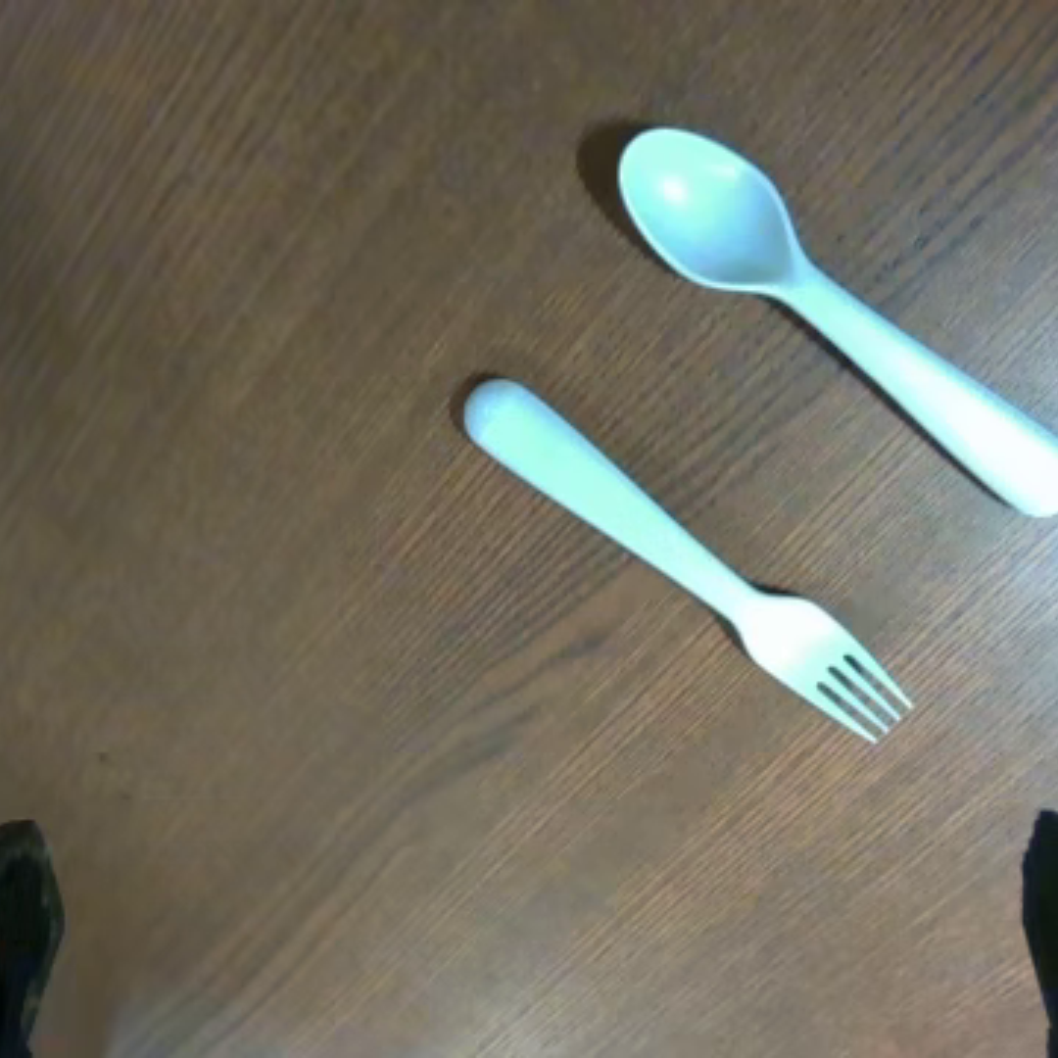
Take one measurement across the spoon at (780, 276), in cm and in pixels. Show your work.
Actual size ≈ 15.9 cm
Edge pixels: (632, 142), (1046, 516)
Apparent size = √((1046 - 632)² + (516 - 142)²) = 558 px
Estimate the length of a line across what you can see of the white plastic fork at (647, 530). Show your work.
Actual size ≈ 16.8 cm
Edge pixels: (468, 398), (897, 716)
Apparent size = √((897 - 468)² + (716 - 398)²) = 534 px
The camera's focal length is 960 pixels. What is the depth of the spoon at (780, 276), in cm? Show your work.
Depth = focal length · actual size / apparent size = 960 · 15.9 / 558 = 27.4 cm
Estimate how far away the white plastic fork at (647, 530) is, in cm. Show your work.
Depth = focal length · actual size / apparent size = 960 · 16.8 / 534 = 30.2 cm
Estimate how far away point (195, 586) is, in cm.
31.5
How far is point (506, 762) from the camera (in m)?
0.321
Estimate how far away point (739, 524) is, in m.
0.291
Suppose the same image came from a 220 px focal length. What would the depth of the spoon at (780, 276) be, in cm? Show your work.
Depth = focal length · actual size / apparent size = 220 · 15.9 / 558 = 6.3 cm
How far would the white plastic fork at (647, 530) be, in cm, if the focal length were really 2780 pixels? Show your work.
Depth = focal length · actual size / apparent size = 2780 · 16.8 / 534 = 87.5 cm
